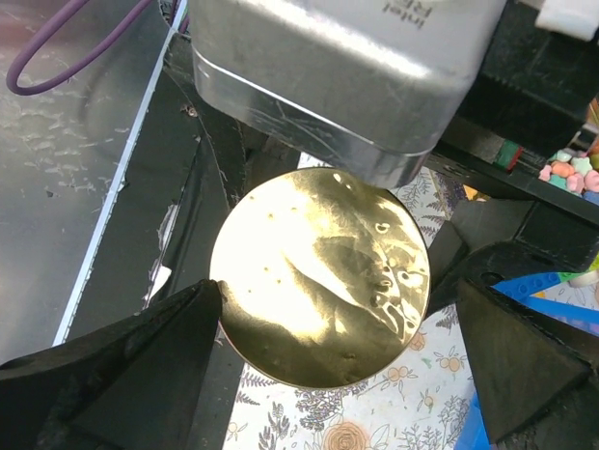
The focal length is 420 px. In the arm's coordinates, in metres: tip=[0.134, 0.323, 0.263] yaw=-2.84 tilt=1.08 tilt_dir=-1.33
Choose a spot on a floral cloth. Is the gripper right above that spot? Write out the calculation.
Floral cloth: at (390, 420)
Spot straight below the gripper: (335, 288)
Offset right in the picture ~ 0.075 m
Offset up in the picture ~ -0.103 m
Picture right, in the arm's axes = (cos(yaw), sin(yaw)) = (cos(-2.84), sin(-2.84)) = (-0.955, -0.297)
Picture up, in the arm's axes = (-sin(yaw), cos(yaw)) = (0.297, -0.955)
Move = offset right * picture right + offset up * picture up = 0.075 * (-0.955, -0.297) + (-0.103) * (0.297, -0.955) = (-0.102, 0.076) m
New position = tip + move = (0.134, 0.323) + (-0.102, 0.076) = (0.032, 0.399) m
Distance to move = sqrt((-0.102)**2 + 0.076**2) = 0.127 m
Lined up (within 0.02 m)? 0.127 >= 0.02, so no
